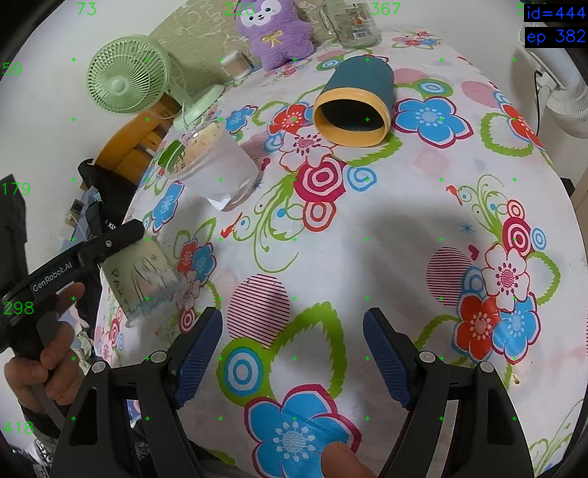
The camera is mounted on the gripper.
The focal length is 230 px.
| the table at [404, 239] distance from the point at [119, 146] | 1014 mm |
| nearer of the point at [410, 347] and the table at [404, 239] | The point at [410, 347] |
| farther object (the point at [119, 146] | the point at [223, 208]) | The point at [119, 146] |
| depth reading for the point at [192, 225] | 254 mm |
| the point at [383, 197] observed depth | 155 mm |
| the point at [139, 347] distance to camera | 227 mm |
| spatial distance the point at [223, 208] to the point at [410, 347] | 218 mm |
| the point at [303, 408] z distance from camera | 124 mm |
